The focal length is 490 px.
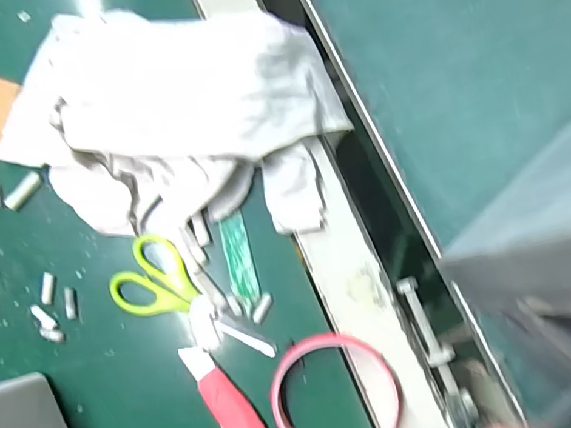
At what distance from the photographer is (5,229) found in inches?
15.05

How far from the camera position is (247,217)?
367 mm

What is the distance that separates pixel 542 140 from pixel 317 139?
6.77 inches

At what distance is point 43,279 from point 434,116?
329mm

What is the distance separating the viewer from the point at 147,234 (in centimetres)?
36.9

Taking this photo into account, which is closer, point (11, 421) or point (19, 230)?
point (11, 421)

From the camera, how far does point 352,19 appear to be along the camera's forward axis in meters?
0.403

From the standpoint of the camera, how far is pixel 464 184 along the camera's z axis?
14.73 inches

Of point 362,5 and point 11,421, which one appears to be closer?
point 11,421

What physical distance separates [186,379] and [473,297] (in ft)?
0.718

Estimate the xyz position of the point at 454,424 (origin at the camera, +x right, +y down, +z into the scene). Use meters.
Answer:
(0.116, 0.144, 0.332)

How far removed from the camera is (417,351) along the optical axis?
0.342 meters

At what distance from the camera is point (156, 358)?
1.169 ft

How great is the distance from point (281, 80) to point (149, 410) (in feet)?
0.848

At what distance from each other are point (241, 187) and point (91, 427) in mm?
210

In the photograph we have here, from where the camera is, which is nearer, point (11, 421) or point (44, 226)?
point (11, 421)

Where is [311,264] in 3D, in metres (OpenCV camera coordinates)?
(0.019, 0.037, 0.357)

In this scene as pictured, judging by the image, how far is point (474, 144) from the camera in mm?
379

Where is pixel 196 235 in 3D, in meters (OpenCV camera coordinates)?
(-0.067, 0.016, 0.365)

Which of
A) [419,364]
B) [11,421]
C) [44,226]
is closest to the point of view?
[11,421]

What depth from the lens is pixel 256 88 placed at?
33.3cm

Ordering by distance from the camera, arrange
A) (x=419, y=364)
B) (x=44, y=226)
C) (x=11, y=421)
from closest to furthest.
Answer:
(x=11, y=421) → (x=419, y=364) → (x=44, y=226)
